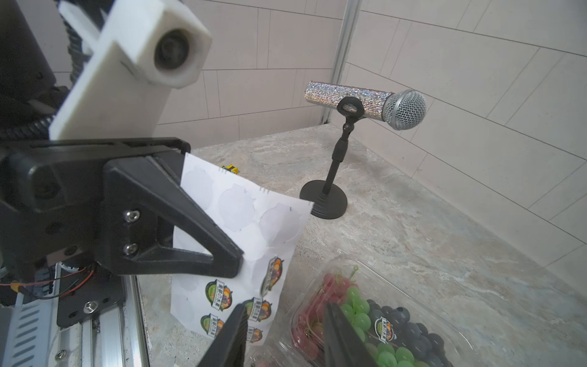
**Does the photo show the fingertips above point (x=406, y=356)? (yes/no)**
Yes.

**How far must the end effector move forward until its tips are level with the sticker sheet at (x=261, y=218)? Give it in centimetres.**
Around 2.3 centimetres to go.

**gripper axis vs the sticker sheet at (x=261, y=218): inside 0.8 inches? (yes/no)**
no

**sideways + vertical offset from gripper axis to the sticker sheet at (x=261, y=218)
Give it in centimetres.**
It's 1.2 centimetres to the left and 3.3 centimetres up.

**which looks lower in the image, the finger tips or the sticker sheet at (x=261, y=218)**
In the image, the finger tips appear lower than the sticker sheet at (x=261, y=218).

